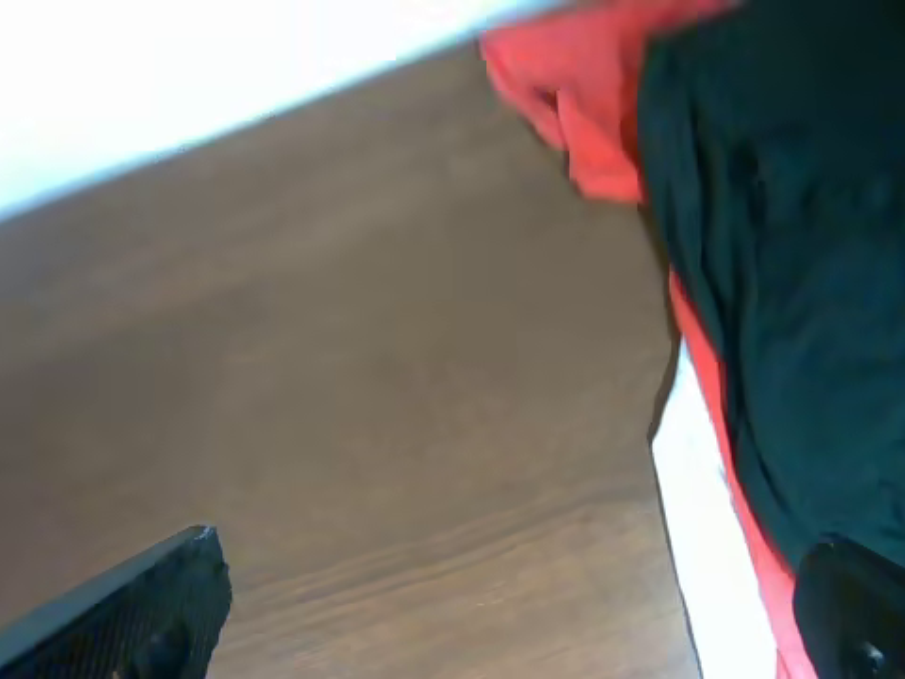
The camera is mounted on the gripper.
how much further forward from the gripper tips to the navy garment at pixel (875, 264) 13.7 inches.
can u tell if the navy garment at pixel (875, 264) is left or right of gripper Right.
